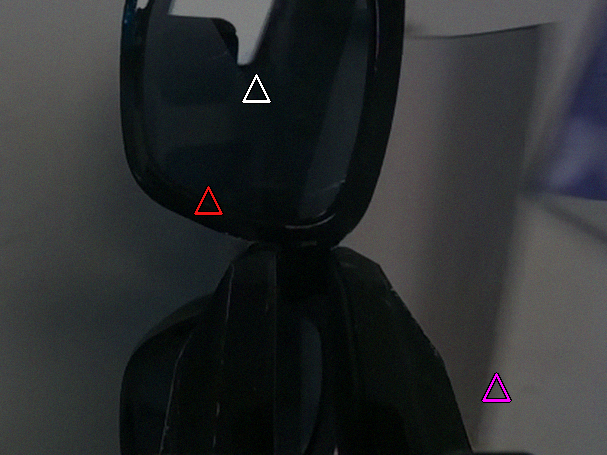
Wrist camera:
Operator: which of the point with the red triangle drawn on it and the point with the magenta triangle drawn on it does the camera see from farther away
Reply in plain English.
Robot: The point with the magenta triangle drawn on it is farther.
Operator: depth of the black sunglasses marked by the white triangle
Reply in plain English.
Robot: 10.8 centimetres, roughly.
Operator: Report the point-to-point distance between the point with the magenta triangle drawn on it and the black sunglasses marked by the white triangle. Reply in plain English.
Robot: Estimated: 24.8 centimetres.
